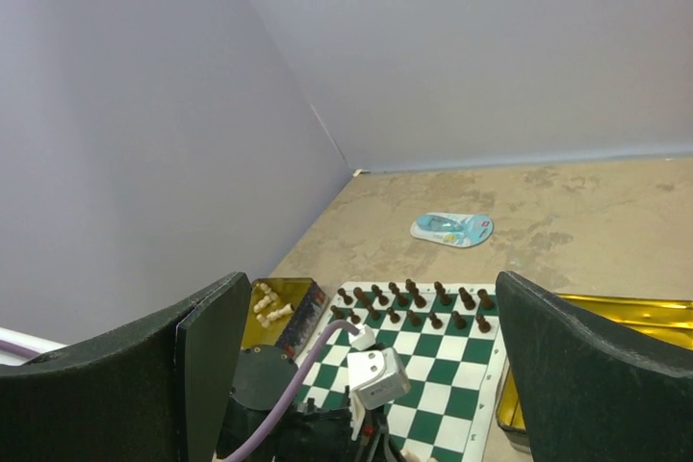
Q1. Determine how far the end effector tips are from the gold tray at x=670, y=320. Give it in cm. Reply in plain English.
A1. Measured from the fingertips, the gold tray at x=670, y=320 is 42.7 cm away.

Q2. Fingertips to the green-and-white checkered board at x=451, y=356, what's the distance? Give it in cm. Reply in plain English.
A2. From the fingertips, the distance to the green-and-white checkered board comes to 43.9 cm.

